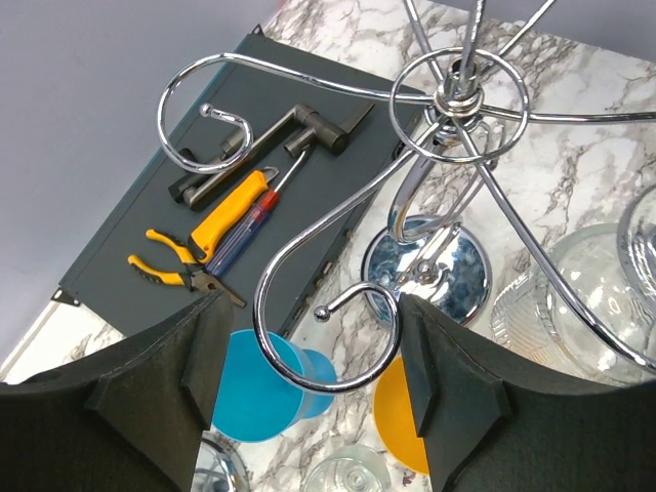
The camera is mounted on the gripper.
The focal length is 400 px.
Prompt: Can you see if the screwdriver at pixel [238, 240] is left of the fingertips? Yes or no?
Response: Yes

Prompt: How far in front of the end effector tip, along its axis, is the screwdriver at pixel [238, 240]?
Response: 22.5 cm

